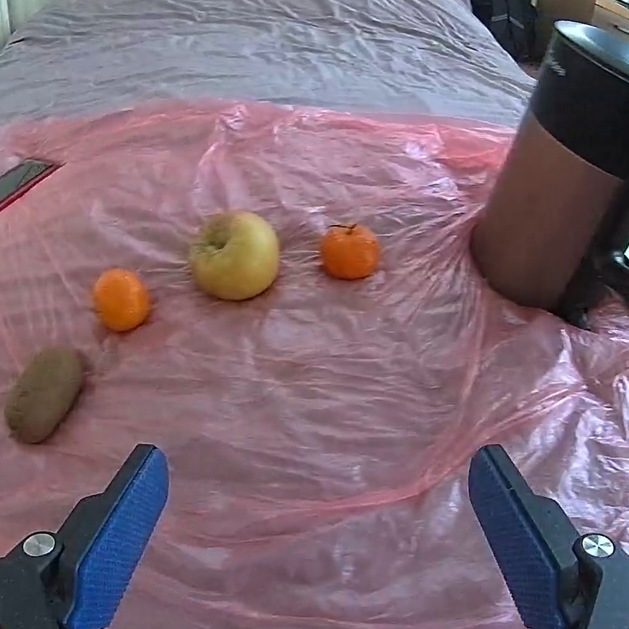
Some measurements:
If a person described the mandarin near (349,251) as being to the left of the kiwi here, did they get it right? No
From the camera, which is not to the left of the other, the yellow apple or the mandarin near (349,251)? The mandarin
From the viewpoint of someone standing in front of the camera but facing toward the lens, on which side, left or right, does the kiwi sit relative to the yellow apple? Right
